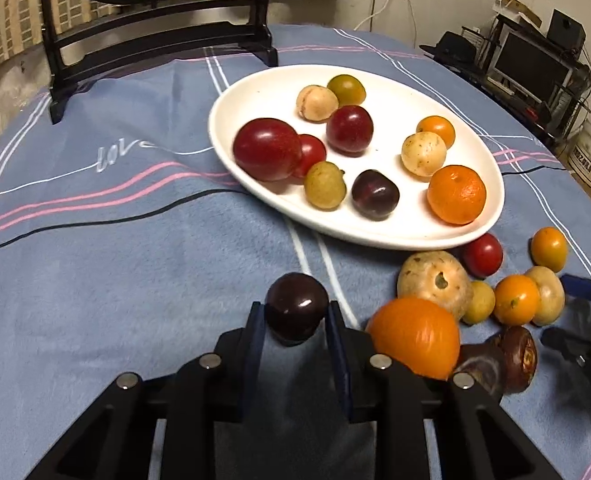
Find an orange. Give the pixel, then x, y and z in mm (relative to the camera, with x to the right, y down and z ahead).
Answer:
(457,194), at (108, -30, 161)

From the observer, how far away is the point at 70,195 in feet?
0.55

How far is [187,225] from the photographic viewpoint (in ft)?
0.54

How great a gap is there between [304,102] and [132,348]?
231 mm

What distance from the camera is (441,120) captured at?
216mm

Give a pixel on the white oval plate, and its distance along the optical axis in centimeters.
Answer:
(488, 223), 15.2 centimeters

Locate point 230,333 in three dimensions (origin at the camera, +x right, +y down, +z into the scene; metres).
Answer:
(-0.024, 0.034, 0.096)

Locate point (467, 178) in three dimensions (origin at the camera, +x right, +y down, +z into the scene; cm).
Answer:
(11.8, -4.2, 16.2)

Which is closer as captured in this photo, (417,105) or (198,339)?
(198,339)

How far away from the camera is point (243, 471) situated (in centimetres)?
9.0

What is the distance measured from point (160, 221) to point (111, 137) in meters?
0.12

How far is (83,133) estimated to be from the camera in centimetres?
21.9

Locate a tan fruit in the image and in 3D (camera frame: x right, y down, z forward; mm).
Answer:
[434, 278], at (72, 20, 130)

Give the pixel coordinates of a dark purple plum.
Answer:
(296, 307)

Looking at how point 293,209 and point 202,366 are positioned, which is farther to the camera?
point 293,209

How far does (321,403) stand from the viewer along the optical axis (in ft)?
0.38

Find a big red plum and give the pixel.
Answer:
(267, 149)

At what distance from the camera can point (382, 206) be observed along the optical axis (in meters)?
0.17

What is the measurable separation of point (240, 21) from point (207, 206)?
103.2 cm

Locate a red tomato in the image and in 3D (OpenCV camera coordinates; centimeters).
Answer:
(482, 255), at (12.1, 1.0, 15.1)

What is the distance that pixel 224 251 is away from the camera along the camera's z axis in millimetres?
157

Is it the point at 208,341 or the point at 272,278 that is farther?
the point at 272,278

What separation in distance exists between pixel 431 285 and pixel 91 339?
0.600ft
